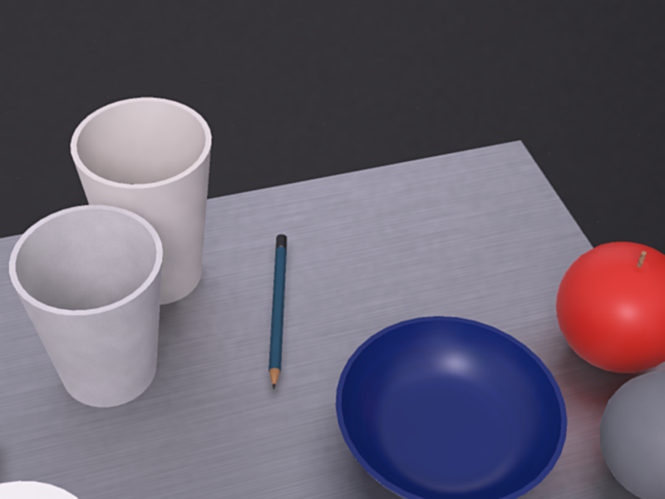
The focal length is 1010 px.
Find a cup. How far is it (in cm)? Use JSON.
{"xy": [92, 277], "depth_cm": 55.1}
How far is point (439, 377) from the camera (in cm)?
56.2
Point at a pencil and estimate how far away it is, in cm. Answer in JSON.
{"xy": [278, 308], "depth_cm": 59.1}
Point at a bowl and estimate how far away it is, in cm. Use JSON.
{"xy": [450, 411], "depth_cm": 54.9}
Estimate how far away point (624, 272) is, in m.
0.539
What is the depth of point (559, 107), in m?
2.241
